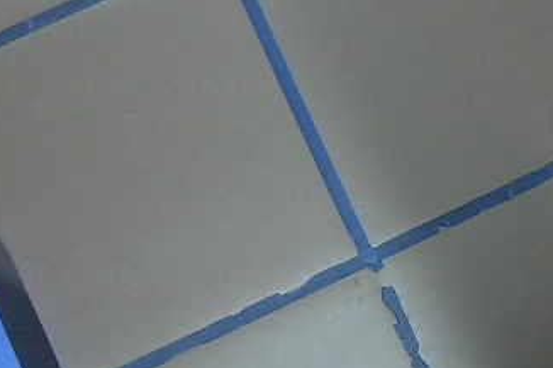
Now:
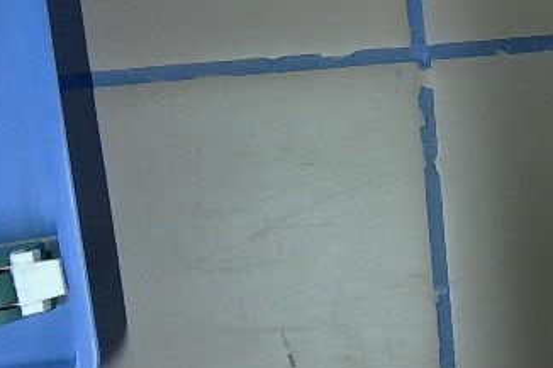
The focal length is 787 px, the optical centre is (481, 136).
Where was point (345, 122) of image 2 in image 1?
[322, 348]
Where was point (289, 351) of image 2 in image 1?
out of view
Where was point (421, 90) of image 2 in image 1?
[382, 291]
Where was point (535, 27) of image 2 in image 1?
[464, 195]
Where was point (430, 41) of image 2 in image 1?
[374, 243]
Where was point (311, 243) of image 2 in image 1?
out of view
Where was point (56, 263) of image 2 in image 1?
out of view
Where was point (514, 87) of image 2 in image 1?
[466, 255]
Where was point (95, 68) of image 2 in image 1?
out of view
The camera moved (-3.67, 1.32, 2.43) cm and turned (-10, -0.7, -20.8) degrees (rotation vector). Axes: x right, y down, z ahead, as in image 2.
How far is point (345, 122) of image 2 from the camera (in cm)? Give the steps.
Match in image 1: (322, 348)
Lens distortion: small
With the camera's turn undone = (322, 348) rotated by (10, 0.7, 20.8) degrees = (297, 143)
Shift in x = 297 - 345 = -48 px
Pixels from centre = 297 - 481 = -184 px
Depth = (focal length × move right - pixels from centre × move ahead) / shift = (787 × (-3.67) - (-184) × 2.43) / (-48) = (-2888.29 - (-447.12)) / (-48) = -2441.17 / (-48) = 50.9 cm
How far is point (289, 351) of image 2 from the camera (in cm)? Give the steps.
Match in image 1: out of view, so can't triangulate
Depth ≈ 52.4 cm
